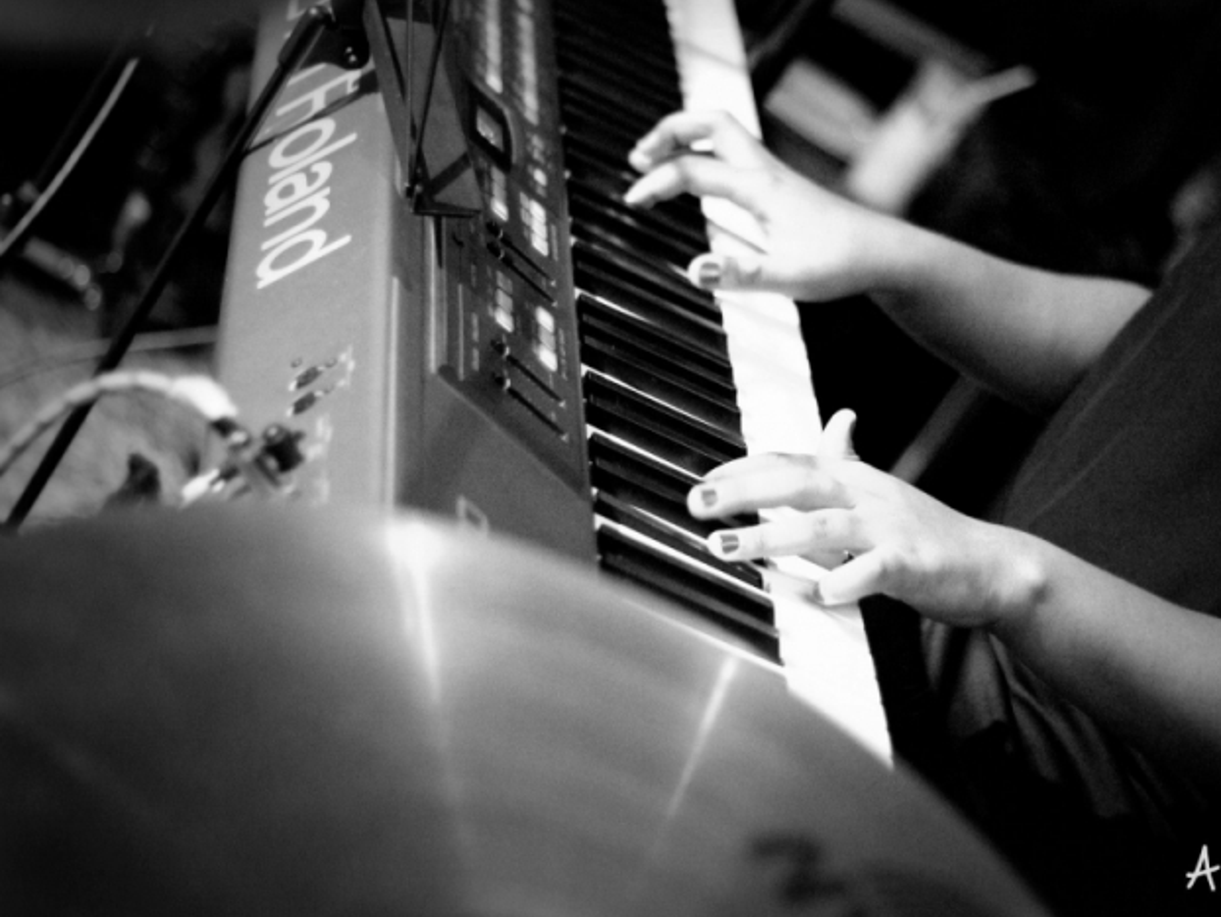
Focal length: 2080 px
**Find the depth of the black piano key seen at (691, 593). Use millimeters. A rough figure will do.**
About 912mm from the camera.

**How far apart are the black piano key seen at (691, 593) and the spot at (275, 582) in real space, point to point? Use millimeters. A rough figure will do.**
Estimated: 321mm.

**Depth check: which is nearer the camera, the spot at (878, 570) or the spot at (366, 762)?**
The spot at (366, 762) is nearer.

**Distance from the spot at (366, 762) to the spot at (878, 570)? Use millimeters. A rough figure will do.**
Looks like 342mm.

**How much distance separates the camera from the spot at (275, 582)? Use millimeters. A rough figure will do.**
Maybe 612mm.

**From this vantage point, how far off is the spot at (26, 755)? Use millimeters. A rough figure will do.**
Looks like 587mm.

